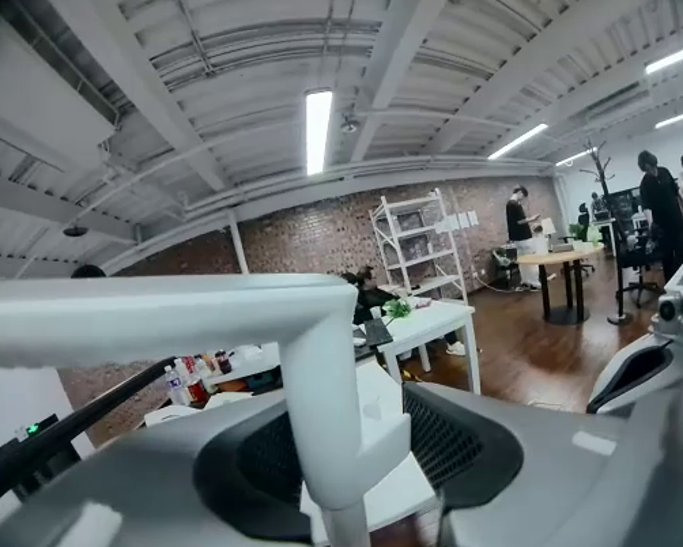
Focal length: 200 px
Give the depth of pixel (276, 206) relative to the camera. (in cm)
314.1 cm
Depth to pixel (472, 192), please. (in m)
3.832 m
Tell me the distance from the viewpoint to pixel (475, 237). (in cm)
379.0 cm
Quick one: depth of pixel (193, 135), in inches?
64.5 in
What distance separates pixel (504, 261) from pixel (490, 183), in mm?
2012 mm
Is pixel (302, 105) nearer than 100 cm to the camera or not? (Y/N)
N
